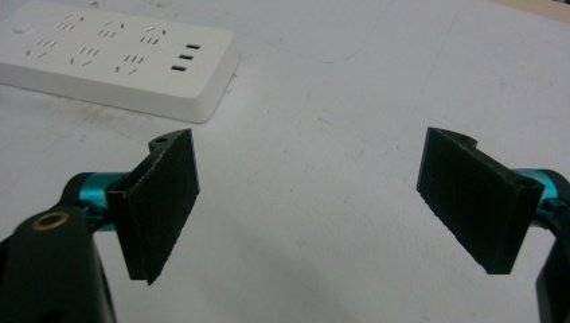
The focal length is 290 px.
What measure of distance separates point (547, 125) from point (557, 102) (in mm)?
33

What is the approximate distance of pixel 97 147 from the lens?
0.226 metres

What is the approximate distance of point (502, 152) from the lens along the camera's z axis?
22.3 cm

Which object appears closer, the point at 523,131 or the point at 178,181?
the point at 178,181

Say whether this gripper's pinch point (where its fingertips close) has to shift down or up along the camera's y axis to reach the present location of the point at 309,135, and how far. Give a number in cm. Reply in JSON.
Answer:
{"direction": "up", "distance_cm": 2.7}

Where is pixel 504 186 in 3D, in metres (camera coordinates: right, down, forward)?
(0.054, 0.006, 0.071)

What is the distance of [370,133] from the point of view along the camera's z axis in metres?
0.233

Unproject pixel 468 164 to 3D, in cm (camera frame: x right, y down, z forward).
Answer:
(5.3, 0.1, 8.3)

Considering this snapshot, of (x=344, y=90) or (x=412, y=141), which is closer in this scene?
(x=412, y=141)

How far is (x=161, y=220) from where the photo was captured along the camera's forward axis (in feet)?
0.273

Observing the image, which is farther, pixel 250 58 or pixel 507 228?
pixel 250 58

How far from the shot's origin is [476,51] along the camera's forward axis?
0.288m

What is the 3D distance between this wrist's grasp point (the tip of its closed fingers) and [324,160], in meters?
0.109

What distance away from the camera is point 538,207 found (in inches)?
2.94

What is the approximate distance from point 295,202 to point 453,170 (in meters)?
0.123

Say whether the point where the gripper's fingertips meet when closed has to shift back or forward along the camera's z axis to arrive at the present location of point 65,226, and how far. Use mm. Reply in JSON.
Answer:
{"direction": "back", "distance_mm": 49}

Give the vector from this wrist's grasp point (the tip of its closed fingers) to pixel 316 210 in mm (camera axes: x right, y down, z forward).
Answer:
(13, 27, 85)

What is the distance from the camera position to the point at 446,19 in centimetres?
31.9

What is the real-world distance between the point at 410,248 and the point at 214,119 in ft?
0.569

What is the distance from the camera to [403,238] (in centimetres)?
18.7

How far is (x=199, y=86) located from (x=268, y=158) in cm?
7.5

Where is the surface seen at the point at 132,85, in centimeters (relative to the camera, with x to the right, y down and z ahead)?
(-11.6, -5.8, 22.1)

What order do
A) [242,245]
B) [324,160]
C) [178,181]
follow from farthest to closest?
[324,160] > [242,245] > [178,181]

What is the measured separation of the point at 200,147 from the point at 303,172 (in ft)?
0.267

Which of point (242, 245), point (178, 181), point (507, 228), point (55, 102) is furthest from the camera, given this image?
point (55, 102)

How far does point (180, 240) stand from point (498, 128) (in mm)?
257

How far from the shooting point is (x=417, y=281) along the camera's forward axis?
0.173 metres
